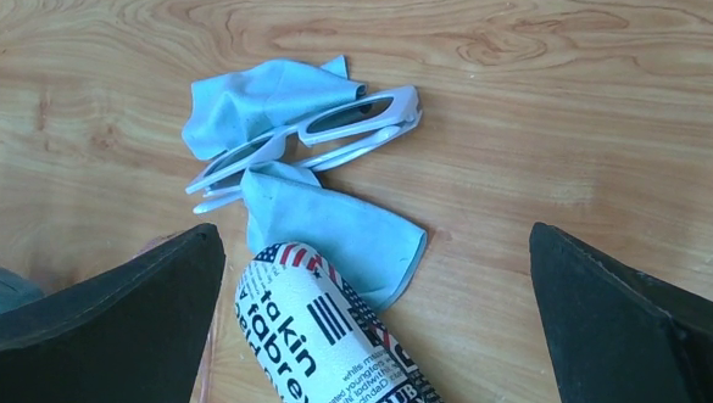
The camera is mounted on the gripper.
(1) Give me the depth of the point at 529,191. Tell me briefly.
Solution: Somewhere near 9.9 in.
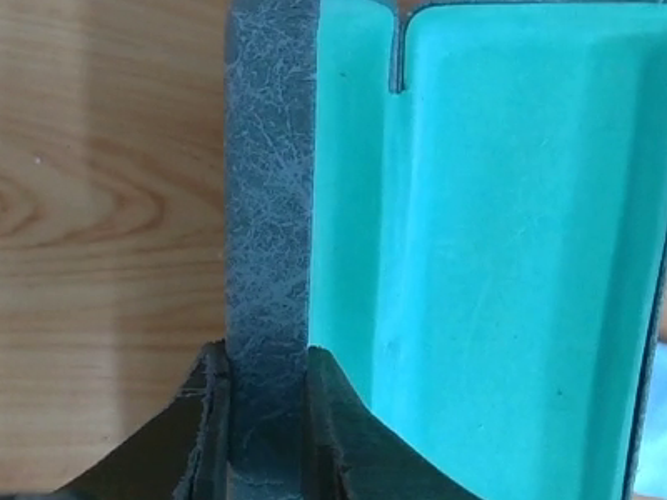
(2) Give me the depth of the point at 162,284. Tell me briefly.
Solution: Somewhere near 7.0 in.
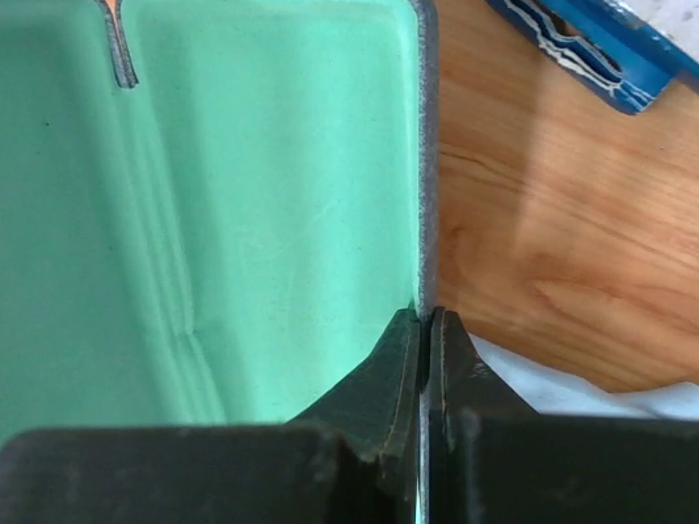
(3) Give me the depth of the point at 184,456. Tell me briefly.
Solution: Somewhere near 1.4 in.
